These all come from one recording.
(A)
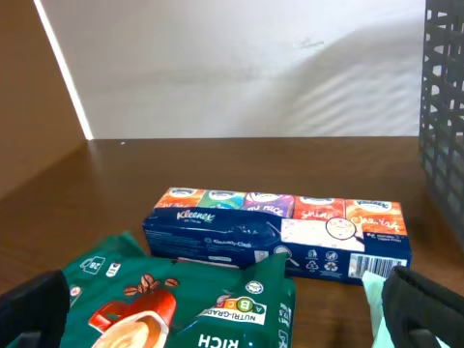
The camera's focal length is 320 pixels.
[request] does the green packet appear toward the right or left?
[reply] left
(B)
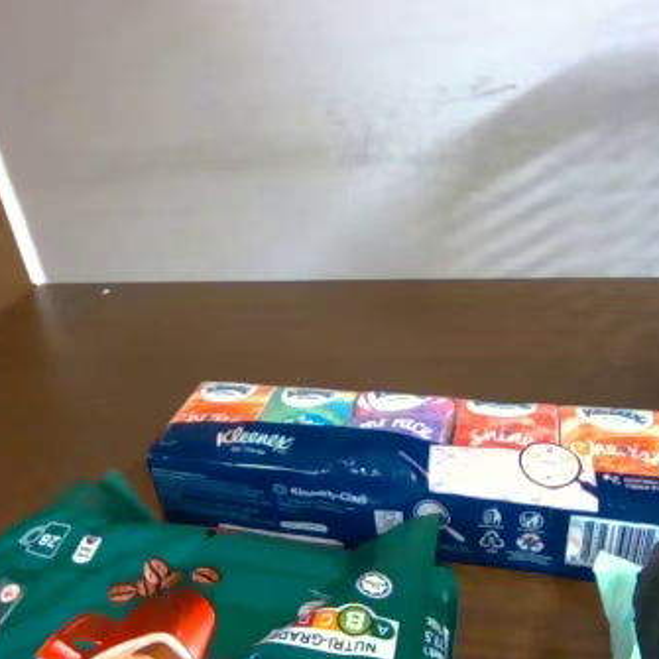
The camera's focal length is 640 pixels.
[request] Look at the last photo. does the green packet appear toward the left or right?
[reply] left
